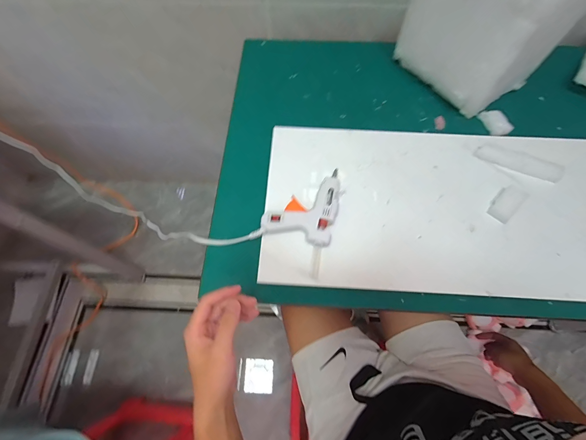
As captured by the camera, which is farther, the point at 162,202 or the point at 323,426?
the point at 162,202

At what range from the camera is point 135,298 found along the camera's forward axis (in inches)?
46.63

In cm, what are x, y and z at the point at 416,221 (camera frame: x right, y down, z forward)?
(20.1, 0.3, 46.6)

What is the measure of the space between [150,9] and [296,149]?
545 millimetres

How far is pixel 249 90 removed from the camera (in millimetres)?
607

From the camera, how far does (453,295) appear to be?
42.1 cm

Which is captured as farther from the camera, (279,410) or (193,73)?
(279,410)

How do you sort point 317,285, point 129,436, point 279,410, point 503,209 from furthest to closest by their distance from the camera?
point 279,410
point 129,436
point 503,209
point 317,285

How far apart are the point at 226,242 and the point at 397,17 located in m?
0.637

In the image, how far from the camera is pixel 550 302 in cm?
41.7

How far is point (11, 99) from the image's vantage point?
38.82 inches

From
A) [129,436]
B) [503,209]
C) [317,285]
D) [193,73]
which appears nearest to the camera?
[317,285]

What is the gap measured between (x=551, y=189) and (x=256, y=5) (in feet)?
2.332

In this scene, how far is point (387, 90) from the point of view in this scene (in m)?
0.595

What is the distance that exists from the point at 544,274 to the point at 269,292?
419 mm

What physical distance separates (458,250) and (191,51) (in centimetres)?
78.7

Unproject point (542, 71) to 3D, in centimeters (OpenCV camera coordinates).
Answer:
(51.4, -30.6, 58.6)

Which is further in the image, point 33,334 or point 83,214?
point 83,214

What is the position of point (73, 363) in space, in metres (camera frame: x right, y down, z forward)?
(-0.843, 0.550, 1.094)

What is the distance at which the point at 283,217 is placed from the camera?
44.9 centimetres

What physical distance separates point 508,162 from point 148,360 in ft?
4.179

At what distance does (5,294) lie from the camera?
1345mm

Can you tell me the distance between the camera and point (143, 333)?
3.723 ft
